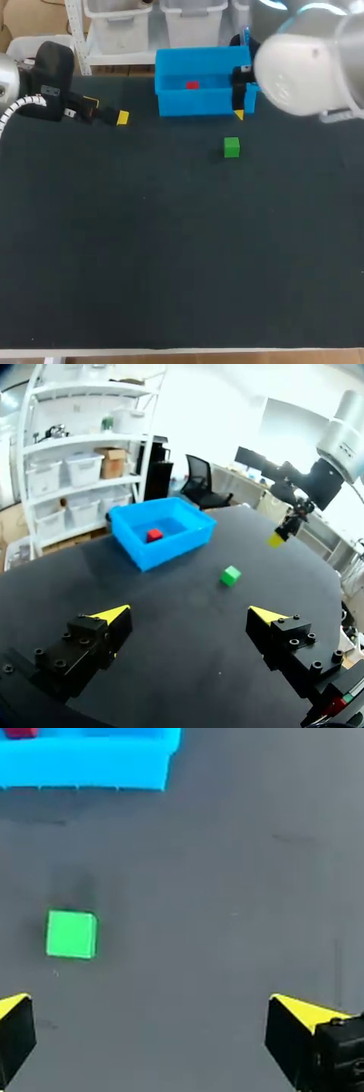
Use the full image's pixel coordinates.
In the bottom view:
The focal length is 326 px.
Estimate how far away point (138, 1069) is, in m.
0.216
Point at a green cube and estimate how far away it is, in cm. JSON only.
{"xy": [71, 934], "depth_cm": 20.6}
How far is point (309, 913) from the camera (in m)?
0.250
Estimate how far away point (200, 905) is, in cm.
24.5
